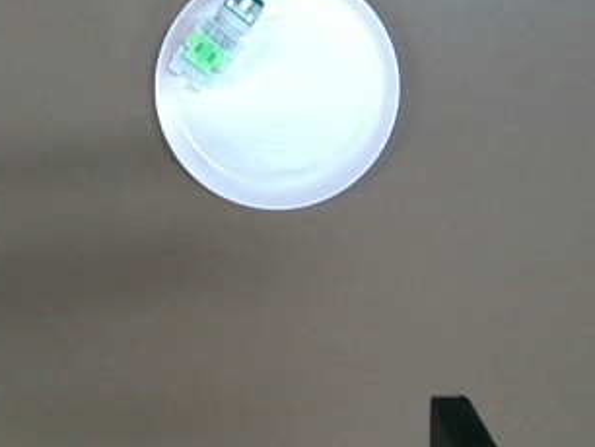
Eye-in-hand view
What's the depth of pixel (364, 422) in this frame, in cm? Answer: Roughly 64.2 cm.
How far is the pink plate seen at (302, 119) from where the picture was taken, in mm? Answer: Roughly 579 mm.
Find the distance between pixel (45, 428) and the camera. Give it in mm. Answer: Roughly 636 mm.
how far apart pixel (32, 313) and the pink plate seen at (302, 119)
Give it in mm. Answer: Roughly 270 mm.
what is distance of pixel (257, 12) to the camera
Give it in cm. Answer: Roughly 54.0 cm.
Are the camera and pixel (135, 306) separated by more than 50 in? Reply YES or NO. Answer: NO.
